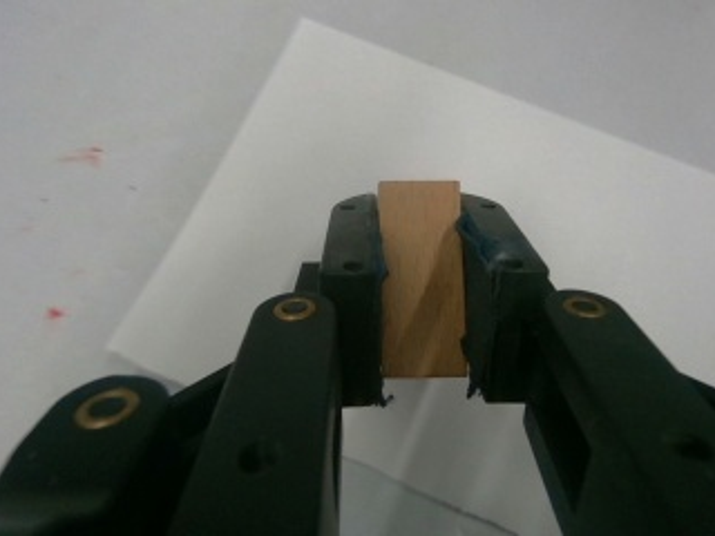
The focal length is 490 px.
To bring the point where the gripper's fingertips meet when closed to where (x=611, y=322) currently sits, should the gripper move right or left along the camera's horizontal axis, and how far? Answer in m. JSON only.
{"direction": "right", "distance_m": 0.027}

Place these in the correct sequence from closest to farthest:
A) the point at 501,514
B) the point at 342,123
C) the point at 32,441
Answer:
the point at 32,441 < the point at 501,514 < the point at 342,123

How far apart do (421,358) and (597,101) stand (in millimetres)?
89

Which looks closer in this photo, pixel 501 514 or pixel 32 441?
pixel 32 441

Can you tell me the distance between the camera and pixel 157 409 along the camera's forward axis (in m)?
0.062

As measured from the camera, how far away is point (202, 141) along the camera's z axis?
0.136 metres

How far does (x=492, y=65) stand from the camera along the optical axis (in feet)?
0.437

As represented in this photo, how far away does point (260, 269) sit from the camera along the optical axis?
0.416ft

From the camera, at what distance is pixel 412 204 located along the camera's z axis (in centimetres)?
9.7

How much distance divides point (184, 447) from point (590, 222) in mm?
107

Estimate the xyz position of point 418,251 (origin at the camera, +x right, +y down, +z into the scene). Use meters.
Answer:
(0.012, -0.003, 0.097)

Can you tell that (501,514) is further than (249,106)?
No

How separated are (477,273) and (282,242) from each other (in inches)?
2.29

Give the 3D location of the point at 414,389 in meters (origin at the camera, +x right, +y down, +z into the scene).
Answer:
(0.014, 0.030, 0.117)

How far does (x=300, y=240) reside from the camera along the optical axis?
0.128 m

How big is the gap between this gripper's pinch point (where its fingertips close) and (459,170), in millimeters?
34

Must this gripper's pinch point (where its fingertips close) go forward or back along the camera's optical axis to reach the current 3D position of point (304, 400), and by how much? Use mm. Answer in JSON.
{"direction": "back", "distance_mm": 48}

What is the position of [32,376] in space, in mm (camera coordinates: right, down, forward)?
(-81, 27, 126)

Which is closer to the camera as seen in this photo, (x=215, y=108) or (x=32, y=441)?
(x=32, y=441)

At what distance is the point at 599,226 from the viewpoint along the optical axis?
12.2 cm

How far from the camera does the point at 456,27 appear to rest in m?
0.137

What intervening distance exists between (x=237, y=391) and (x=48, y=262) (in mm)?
99

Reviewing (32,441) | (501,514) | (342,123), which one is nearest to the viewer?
(32,441)

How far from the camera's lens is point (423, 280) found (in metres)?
0.097

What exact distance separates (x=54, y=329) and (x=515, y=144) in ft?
0.424

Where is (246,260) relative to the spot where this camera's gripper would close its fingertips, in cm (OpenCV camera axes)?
(-4.0, 0.3, 2.0)

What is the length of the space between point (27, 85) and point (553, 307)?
0.154 meters
